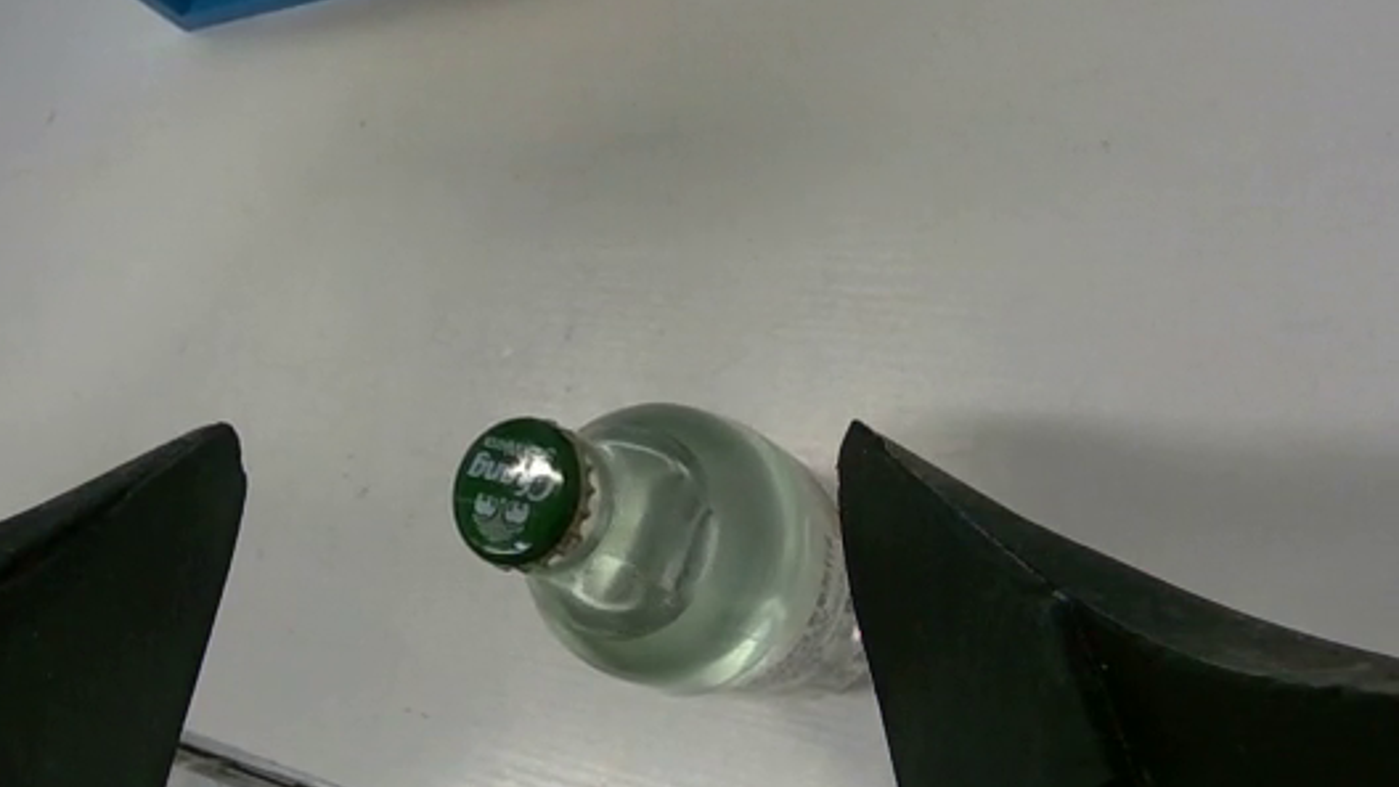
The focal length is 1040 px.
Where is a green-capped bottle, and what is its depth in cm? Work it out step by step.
Position in the image: (671, 544)
Edges: (654, 406), (660, 687)
Size in the image = √((660 − 654)² + (687 − 406)²) = 281 px
Physical size ≈ 6.0 cm
Distance from the camera = focal length × physical size ÷ size in the image = 1040 × 6.0 ÷ 281 = 22.2 cm
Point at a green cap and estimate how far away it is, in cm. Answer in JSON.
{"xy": [518, 491], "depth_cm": 18.7}
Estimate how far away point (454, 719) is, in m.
0.371
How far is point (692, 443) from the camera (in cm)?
22.3
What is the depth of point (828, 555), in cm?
23.6
